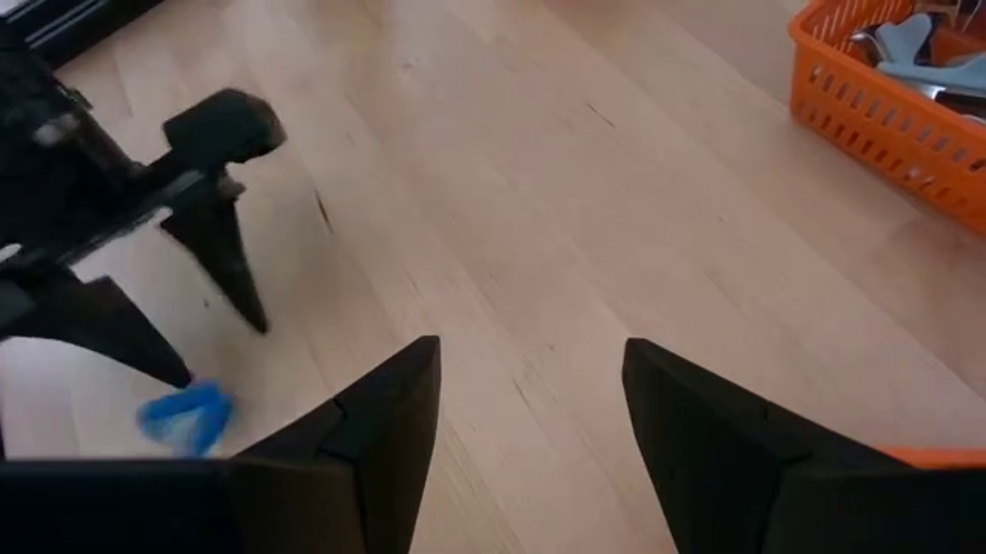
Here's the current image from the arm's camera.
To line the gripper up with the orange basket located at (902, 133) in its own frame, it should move 0.164 metres to the right and 0.039 metres up.
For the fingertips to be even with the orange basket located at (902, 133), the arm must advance 0.123 metres.
